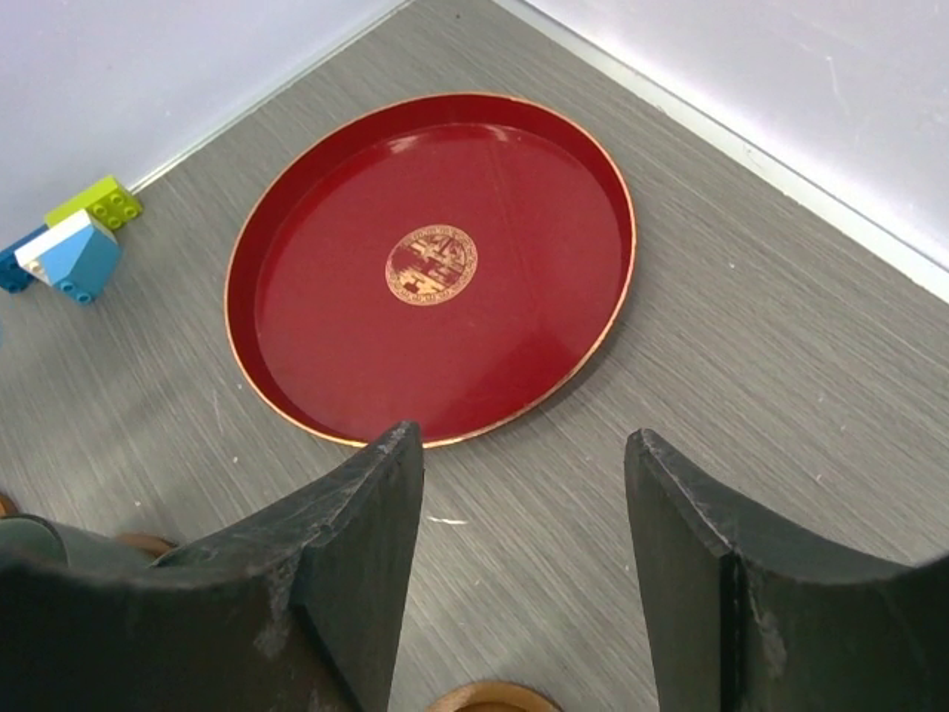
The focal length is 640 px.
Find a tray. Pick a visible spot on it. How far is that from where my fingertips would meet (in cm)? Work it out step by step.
Where the fingertips would meet: at (521, 441), depth ≈ 14.9 cm
Tray: at (344, 295), depth ≈ 48.0 cm
Ahead = object depth - fingertip depth = 48.0 - 14.9 = 33.1 cm
Right of the fingertips ≈ -13.9 cm
Down from the fingertips ≈ -6.9 cm
Distance = sqrt(ahead^2 + right^2 + down^2) = sqrt(33.1^2 + (-13.9)^2 + (-6.9)^2) = 36.6 cm
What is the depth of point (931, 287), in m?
0.415
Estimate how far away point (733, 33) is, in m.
0.443
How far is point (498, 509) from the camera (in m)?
0.396
